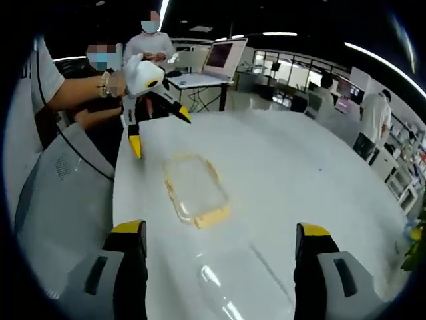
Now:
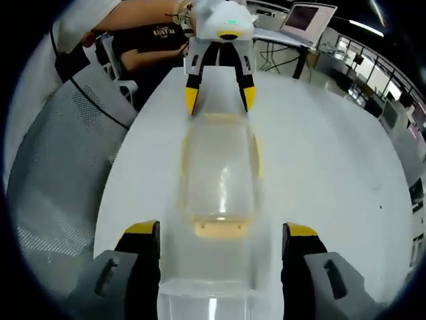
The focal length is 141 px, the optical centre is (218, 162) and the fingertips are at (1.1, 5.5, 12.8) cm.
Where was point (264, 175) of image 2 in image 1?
[223, 181]
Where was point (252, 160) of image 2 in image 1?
[210, 173]
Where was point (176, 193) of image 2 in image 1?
[174, 209]
